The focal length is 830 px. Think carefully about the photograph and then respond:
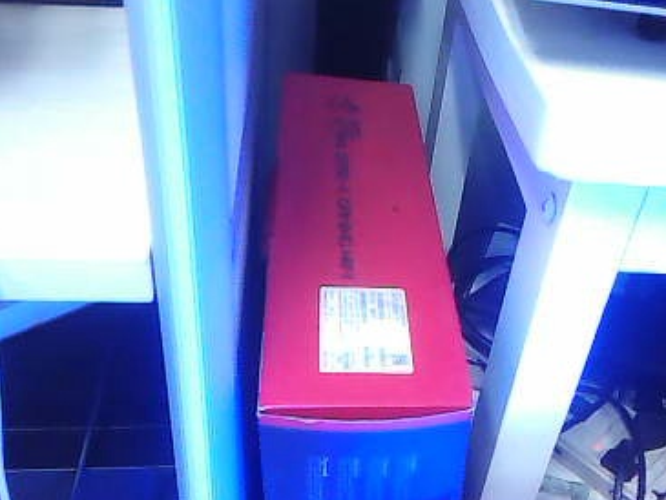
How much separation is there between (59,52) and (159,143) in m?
0.20

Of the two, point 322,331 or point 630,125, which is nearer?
point 630,125

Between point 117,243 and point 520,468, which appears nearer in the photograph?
point 117,243

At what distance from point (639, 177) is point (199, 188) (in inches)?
7.40

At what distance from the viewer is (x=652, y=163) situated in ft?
1.16

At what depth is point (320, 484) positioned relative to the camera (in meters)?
0.44

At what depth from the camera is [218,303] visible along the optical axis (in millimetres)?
377

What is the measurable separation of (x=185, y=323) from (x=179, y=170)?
0.230 feet

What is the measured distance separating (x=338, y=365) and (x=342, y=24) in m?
0.51

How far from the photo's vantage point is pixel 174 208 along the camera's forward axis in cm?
31.8

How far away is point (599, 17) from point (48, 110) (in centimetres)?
28.4

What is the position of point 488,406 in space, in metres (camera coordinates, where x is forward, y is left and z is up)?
(0.475, -0.090, -0.091)

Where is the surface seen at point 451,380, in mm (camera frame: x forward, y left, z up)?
(427, -62, -68)

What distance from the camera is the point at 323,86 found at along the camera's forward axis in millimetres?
692

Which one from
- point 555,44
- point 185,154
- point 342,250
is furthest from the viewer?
point 342,250

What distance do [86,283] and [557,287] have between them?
0.22 metres

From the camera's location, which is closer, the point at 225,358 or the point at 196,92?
the point at 196,92

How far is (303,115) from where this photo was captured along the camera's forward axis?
2.136ft

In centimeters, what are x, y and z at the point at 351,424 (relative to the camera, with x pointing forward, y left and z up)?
(41.3, -0.9, -8.7)

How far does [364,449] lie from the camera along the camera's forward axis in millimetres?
422

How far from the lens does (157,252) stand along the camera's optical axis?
332 mm

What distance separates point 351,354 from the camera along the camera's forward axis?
0.44m

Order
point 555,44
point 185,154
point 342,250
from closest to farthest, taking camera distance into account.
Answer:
1. point 185,154
2. point 555,44
3. point 342,250
